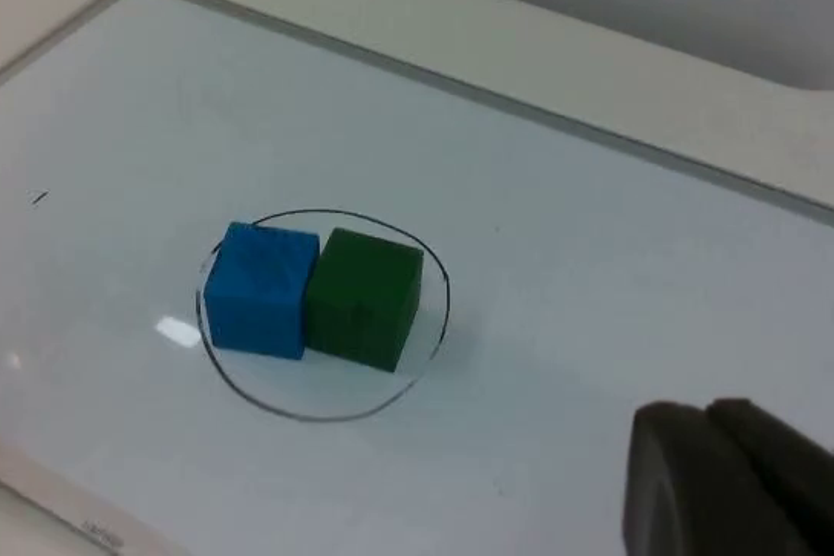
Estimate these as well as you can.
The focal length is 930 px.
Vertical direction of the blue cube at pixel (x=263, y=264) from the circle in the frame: up
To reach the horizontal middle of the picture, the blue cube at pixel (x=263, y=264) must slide right.
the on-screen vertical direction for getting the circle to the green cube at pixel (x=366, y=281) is up
